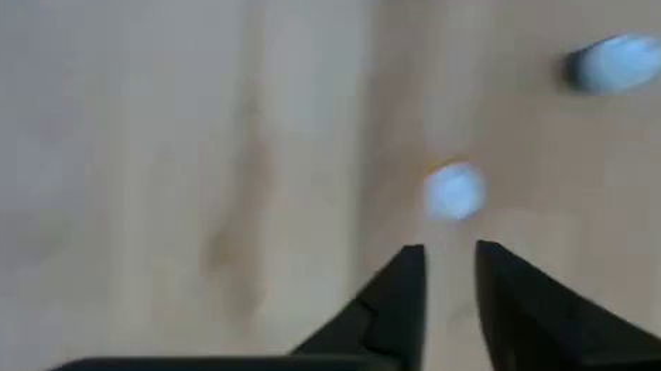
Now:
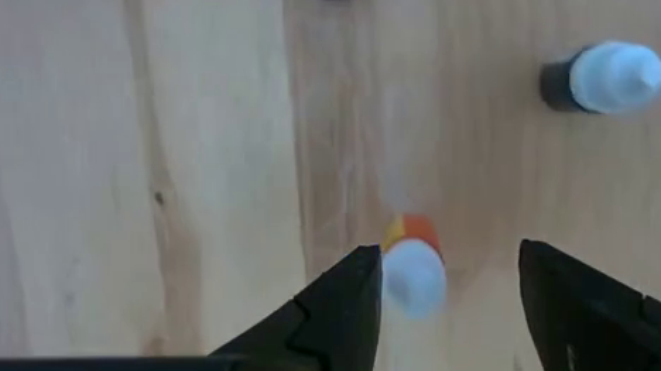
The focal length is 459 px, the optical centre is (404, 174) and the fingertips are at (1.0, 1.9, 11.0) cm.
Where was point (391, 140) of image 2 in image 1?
[440, 92]
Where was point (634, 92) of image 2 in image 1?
[631, 80]
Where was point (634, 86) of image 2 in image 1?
[631, 76]
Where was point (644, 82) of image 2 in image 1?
[640, 68]
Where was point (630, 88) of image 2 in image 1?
[628, 77]
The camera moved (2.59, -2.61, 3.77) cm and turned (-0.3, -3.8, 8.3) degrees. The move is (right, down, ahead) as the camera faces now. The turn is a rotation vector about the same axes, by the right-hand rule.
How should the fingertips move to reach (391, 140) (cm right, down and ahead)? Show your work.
Same point in image 1: (440, 92)
Lens distortion: small
Corrected for the turn = (440, 92) rotated by (0.3, 3.8, -8.3) degrees = (458, 82)
Shift in x = 458 - 391 = 67 px
Pixels from centre = 458 - 404 = 54 px
Depth = (focal length * move right - pixels from centre * move ahead) / shift = (459 * 2.59 - 54 * 3.77) / 67 = (1188.81 - 203.58) / 67 = 985.23 / 67 = 14.7 cm
Right of the camera = (x - centre x) * depth / focal length = (391 - 404) * 14.7 / 459 = -0.4 cm
Down from the camera = (y - centre y) * depth / focal length = (140 - 174) * 14.7 / 459 = -1.1 cm
Offset = (right, down, depth) - fingertips = (-0.4, -1.1, 14.7) - (1.0, 1.9, 11.0) = (-1.4, -3.0, 3.7) cm
If I closed now, would that point be between the fingertips? no
